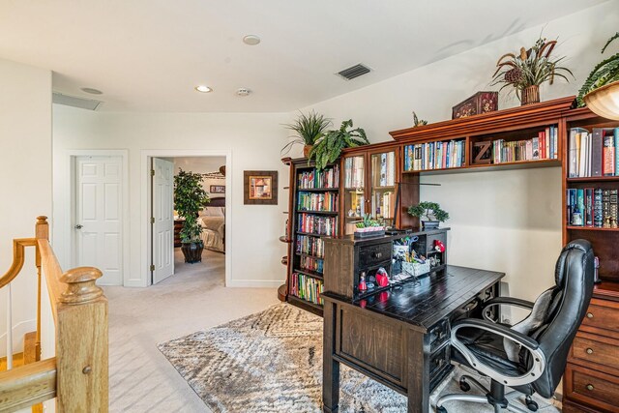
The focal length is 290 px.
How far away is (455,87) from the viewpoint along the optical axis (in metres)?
2.69

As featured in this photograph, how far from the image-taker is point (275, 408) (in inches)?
73.7

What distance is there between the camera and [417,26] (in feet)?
7.41

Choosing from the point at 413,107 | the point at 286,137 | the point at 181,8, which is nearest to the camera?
the point at 181,8

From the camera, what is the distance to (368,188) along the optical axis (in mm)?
2920

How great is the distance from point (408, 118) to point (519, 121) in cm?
120

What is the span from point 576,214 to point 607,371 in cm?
90

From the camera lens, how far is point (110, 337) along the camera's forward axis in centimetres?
281

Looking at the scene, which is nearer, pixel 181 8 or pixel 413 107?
pixel 181 8

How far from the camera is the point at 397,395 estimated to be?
2.03 m

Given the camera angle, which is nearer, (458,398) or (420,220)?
(458,398)

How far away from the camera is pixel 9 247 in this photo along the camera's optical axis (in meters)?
2.75

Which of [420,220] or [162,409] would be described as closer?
[162,409]

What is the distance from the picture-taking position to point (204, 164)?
27.4 ft

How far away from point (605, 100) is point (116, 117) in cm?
529

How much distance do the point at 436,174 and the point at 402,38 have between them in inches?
47.9

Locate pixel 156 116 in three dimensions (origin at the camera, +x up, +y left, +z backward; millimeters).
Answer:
(1360, 2317, -4395)

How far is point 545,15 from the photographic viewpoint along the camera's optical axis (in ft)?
6.98

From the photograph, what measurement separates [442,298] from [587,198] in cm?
112

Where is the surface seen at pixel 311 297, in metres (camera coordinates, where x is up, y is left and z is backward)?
(-1.07, -0.03, -3.42)

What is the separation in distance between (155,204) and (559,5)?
505cm

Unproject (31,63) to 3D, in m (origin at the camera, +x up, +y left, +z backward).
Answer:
(1.40, 2.72, -2.84)

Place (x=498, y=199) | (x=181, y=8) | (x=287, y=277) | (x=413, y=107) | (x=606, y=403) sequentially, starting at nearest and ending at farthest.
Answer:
(x=606, y=403) < (x=181, y=8) < (x=498, y=199) < (x=413, y=107) < (x=287, y=277)
